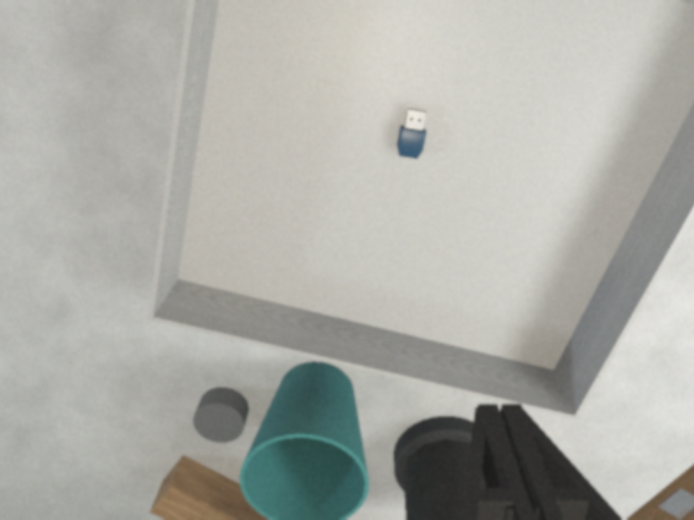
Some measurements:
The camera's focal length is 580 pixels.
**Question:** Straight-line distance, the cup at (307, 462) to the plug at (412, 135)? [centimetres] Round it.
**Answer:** My estimate is 27 centimetres.

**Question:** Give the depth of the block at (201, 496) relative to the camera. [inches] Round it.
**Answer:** Roughly 20 inches.

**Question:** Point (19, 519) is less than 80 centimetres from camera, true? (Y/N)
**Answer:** Y.

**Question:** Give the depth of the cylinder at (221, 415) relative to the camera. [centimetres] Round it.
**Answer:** The camera is 47 centimetres from the cylinder at (221, 415).

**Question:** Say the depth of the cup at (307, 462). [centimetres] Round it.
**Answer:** Looks like 46 centimetres.

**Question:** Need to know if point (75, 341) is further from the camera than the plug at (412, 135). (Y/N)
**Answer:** Y.

